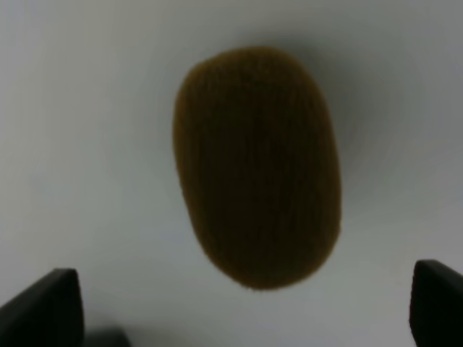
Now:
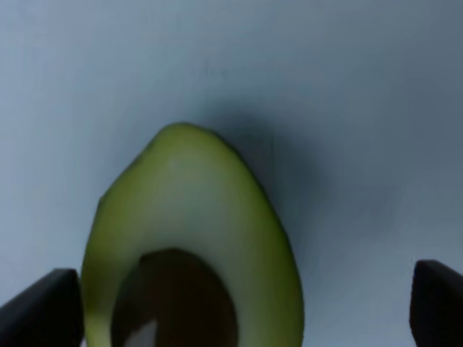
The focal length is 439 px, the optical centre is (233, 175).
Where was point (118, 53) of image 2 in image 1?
out of view
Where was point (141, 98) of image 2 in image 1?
out of view
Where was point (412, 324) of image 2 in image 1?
on the gripper
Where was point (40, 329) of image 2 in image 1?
on the gripper
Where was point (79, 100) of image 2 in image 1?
out of view
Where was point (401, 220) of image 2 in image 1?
out of view
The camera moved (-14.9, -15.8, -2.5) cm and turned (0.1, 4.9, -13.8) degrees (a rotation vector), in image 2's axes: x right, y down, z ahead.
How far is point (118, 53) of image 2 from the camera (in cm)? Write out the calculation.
Same point in image 1: out of view, so can't triangulate
Depth ≈ 14.0 cm
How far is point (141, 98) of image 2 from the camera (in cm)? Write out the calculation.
Same point in image 1: out of view, so can't triangulate
Depth ≈ 14.5 cm
